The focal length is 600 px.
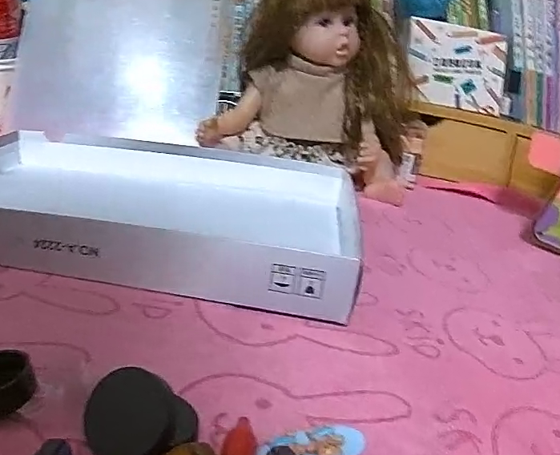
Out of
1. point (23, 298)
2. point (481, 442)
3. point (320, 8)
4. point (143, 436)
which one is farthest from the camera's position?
point (320, 8)

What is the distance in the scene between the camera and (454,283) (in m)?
0.39

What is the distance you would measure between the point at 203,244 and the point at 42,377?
0.353ft

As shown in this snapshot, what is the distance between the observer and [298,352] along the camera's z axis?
271mm

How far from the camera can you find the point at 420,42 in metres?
0.64

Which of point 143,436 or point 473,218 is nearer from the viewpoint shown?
point 143,436

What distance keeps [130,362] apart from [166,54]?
1.455 feet

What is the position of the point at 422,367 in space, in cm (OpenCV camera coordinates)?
(7.0, 6.4, 27.5)

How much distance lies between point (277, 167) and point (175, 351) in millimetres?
277

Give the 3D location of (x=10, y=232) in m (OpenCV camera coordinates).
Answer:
(-0.143, 0.000, 0.296)

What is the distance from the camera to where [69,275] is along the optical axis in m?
0.30

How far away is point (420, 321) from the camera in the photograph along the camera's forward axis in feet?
1.06

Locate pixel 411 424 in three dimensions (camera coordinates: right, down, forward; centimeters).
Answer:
(5.5, 7.7, 22.9)

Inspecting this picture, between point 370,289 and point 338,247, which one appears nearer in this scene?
point 370,289

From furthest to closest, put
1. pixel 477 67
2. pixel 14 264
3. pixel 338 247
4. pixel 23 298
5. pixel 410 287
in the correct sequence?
pixel 477 67 > pixel 338 247 > pixel 410 287 > pixel 14 264 > pixel 23 298

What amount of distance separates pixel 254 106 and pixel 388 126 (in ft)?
0.44

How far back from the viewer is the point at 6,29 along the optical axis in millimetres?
559

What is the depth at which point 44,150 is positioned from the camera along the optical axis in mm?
509

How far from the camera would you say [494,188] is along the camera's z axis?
0.66 meters

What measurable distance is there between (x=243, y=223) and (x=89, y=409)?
0.822ft

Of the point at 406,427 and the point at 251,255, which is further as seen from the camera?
the point at 251,255

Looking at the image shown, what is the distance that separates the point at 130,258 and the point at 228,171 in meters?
0.22

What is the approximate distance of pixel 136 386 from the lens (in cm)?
18.2
